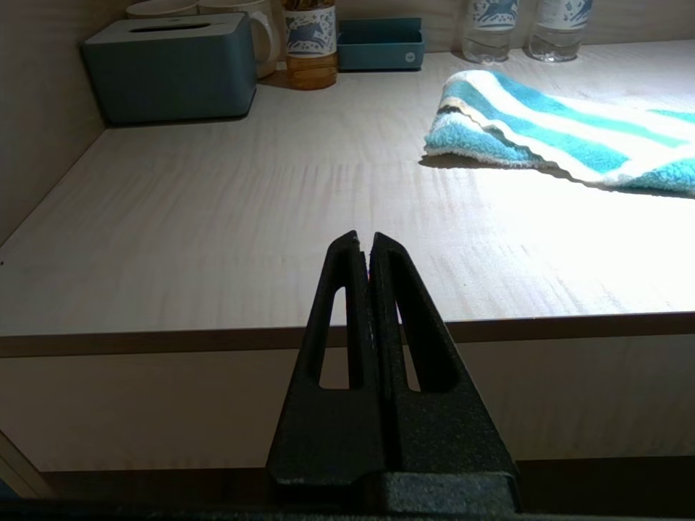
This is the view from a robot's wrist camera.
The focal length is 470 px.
tabletop pixel:
205,216
sensor-to-cloth near 582,137 distance:
0.418 m.
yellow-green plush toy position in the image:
No yellow-green plush toy in this image.
pixel 162,229–pixel 45,169 distance:
0.148 m.
